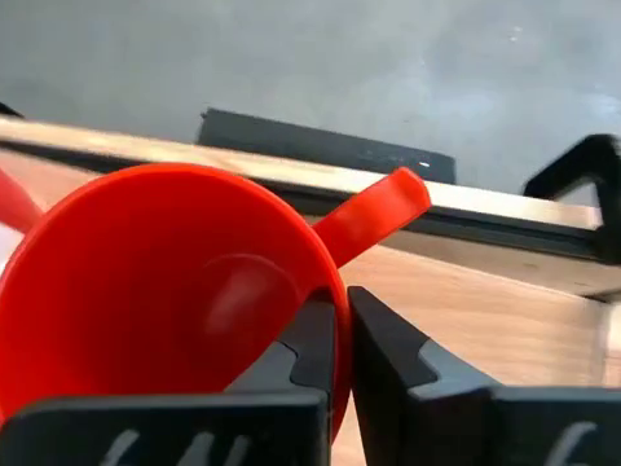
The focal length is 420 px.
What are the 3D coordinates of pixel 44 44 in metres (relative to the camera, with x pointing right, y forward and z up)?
(-0.923, 1.425, 0.653)

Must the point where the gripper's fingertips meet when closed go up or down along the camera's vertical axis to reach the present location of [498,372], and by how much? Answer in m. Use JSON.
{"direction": "down", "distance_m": 0.038}

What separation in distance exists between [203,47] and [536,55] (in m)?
1.061

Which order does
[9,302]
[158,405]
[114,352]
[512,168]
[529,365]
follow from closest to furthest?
[158,405] < [9,302] < [114,352] < [529,365] < [512,168]

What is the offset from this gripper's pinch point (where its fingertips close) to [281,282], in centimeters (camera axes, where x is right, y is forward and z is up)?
(-1.8, 3.1, 0.2)

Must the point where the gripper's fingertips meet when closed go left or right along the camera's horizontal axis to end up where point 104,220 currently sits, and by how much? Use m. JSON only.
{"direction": "left", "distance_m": 0.063}

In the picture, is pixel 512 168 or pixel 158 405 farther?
pixel 512 168

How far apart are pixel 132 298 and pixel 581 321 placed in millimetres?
175

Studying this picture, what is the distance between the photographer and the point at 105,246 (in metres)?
0.117

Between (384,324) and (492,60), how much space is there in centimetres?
145.7

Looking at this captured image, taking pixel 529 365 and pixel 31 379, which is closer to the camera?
pixel 31 379

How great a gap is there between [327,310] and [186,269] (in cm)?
7.0

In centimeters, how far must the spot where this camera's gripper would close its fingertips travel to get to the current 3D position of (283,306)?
3.6

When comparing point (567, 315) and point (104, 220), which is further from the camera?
point (567, 315)

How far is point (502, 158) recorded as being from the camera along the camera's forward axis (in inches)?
48.86

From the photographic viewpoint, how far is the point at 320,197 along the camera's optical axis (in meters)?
0.311

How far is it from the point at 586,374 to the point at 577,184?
0.689ft

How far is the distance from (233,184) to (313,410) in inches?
2.86

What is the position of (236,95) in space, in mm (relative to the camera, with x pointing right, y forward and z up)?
(-238, 1334, 440)

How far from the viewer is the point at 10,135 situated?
355mm

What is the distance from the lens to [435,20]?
53.20 inches

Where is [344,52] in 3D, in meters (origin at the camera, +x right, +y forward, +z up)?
(0.109, 1.345, 0.578)

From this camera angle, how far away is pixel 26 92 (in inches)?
54.22

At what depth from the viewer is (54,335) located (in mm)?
110

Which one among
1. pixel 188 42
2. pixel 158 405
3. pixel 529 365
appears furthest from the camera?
pixel 188 42

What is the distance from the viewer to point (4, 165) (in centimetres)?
21.4

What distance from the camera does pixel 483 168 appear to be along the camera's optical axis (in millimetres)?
1237
